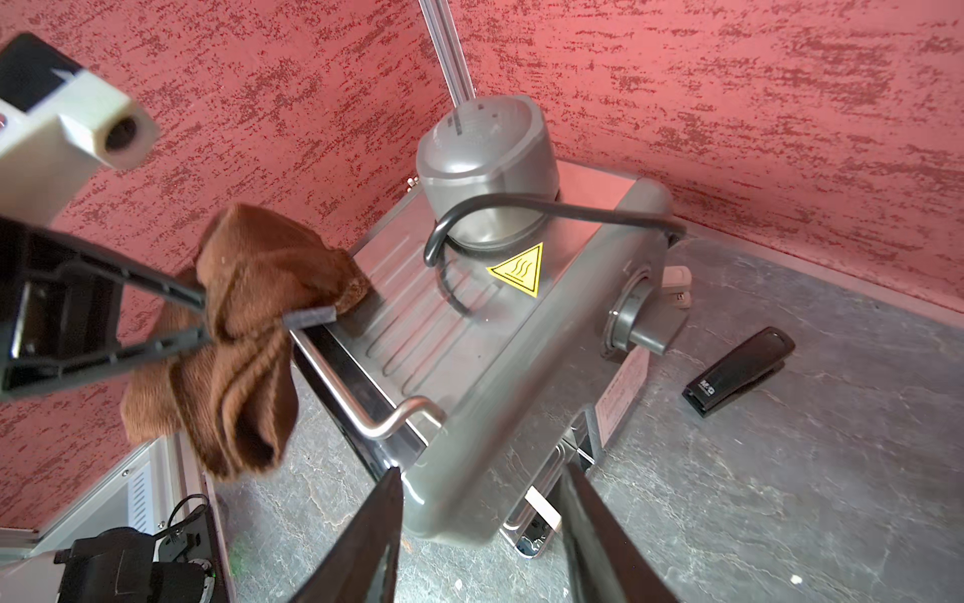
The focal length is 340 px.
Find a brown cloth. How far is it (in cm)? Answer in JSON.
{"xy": [244, 375], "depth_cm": 16.3}
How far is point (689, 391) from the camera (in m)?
0.358
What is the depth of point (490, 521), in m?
0.163
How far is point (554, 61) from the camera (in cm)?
49.6
